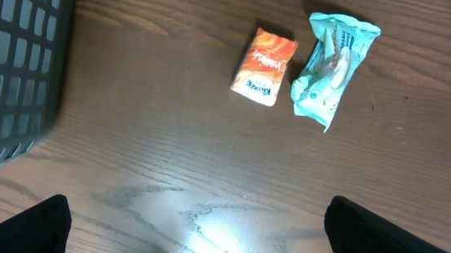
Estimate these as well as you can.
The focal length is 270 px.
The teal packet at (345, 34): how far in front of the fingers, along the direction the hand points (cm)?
Roughly 20.8 cm

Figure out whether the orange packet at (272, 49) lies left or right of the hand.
Right

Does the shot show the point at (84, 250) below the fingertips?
Yes

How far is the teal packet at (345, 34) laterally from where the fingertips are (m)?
Right 0.151 m

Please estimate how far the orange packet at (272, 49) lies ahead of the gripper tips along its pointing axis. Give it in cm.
Roughly 21.6 cm

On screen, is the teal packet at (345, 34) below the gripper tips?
No

